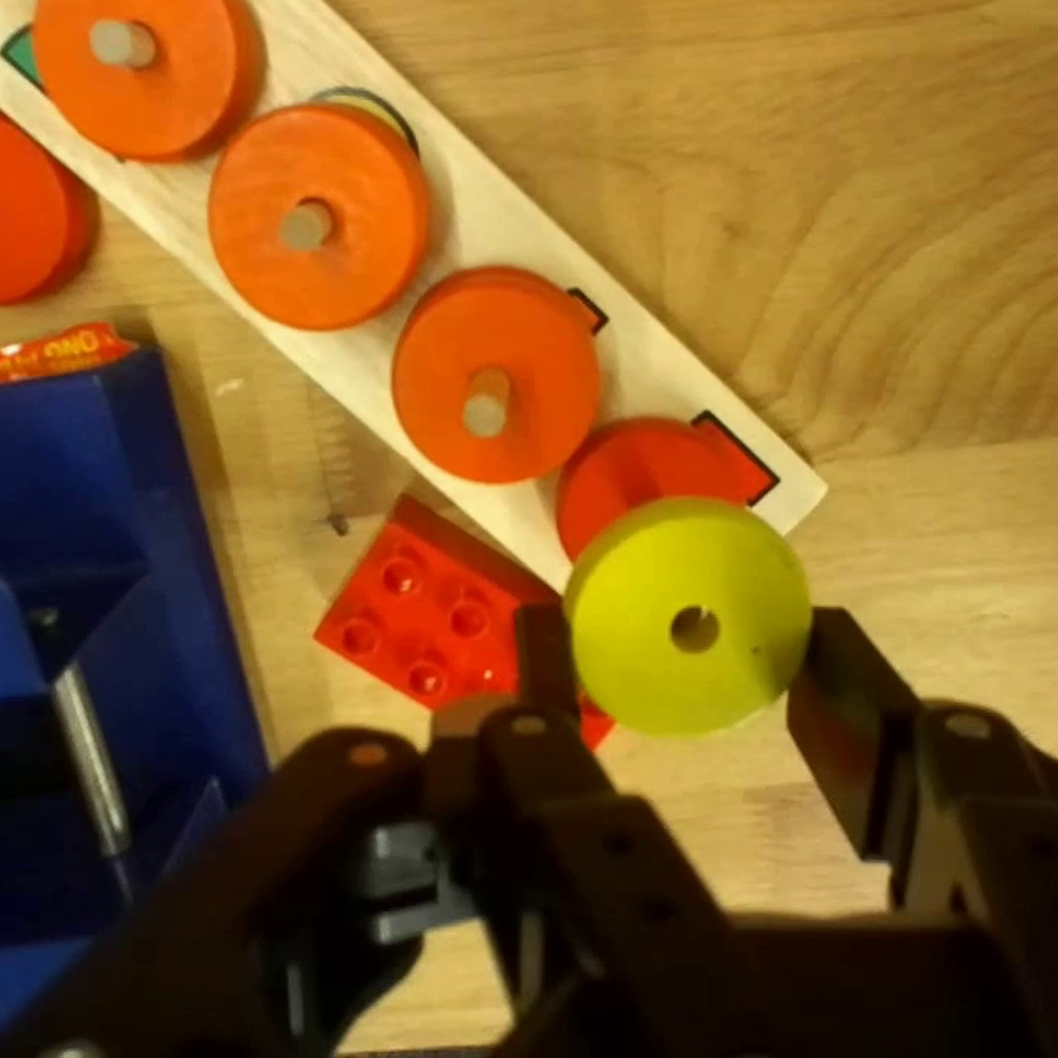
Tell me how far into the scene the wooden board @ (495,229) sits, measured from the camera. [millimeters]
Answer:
204 mm
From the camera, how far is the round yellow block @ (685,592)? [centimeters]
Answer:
15.5 cm
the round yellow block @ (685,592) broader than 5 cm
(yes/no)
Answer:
no
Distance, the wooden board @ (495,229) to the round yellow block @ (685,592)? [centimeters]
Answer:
8.6 cm
